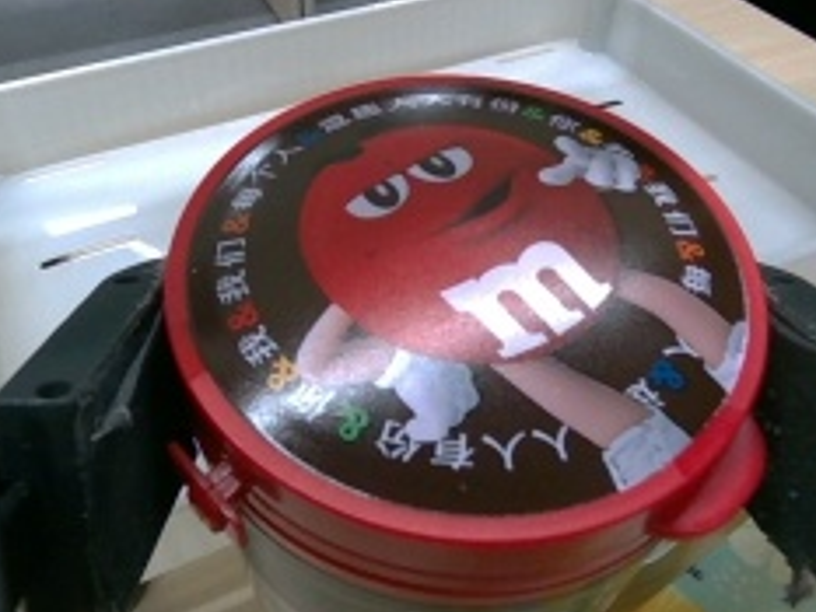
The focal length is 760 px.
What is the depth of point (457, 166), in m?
0.09
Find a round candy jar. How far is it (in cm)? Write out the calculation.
Location: (467, 319)
Endpoints: (185, 374), (762, 364)
Span in the image = √((762 - 185)² + (374 - 364)²) = 577 px
True span ≈ 5.8 cm
Distance = focal length · true span / span in the image = 760 · 5.8 / 577 = 7.6 cm
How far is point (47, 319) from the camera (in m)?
0.26
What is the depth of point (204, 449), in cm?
7.7
